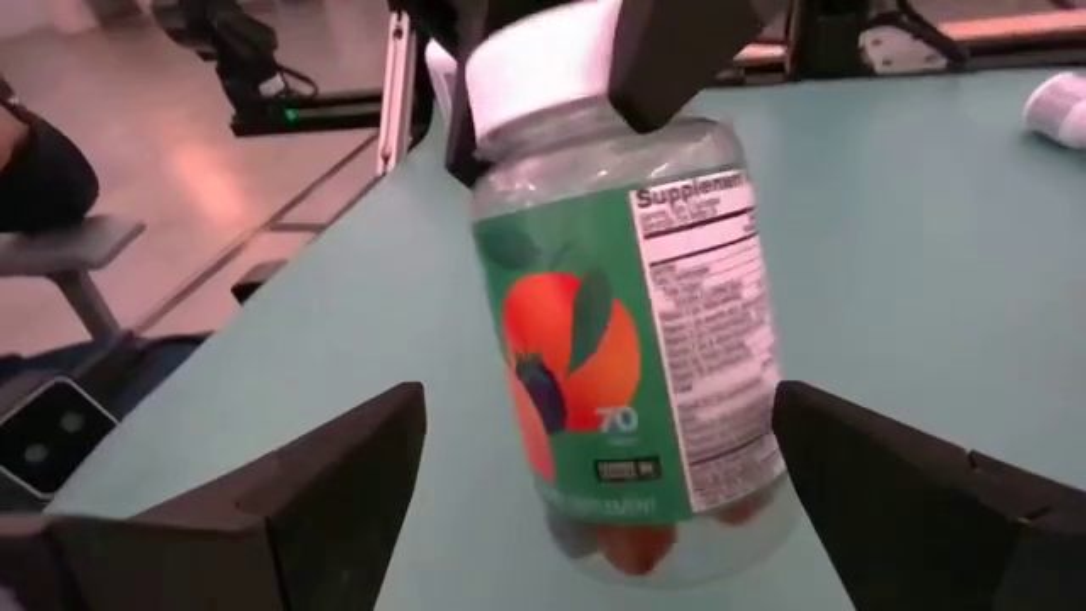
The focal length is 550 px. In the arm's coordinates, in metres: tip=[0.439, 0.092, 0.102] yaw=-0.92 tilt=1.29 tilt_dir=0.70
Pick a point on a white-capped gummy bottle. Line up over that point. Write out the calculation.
White-capped gummy bottle: at (616, 229)
Going straight down, the gripper lands at: (597, 403)
Gap right in the image ≈ 0.008 m
Gap up in the image ≈ 0.011 m
Image right, in the arm's axes = (cos(yaw), sin(yaw)) = (cos(-0.92), sin(-0.92)) = (0.606, -0.796)
Image up, in the arm's axes = (-sin(yaw), cos(yaw)) = (0.796, 0.606)
Move = gap right · image right + gap up · image up = 0.008 · (0.606, -0.796) + 0.011 · (0.796, 0.606) = (0.014, 0.000) m
New position = tip + move = (0.439, 0.092) + (0.014, 0.000) = (0.453, 0.092) m
Length of the move = √(0.014² + 0.000²) = 0.014 m
Lined up already (within 0.02 m)? 0.014 < 0.02, so yes
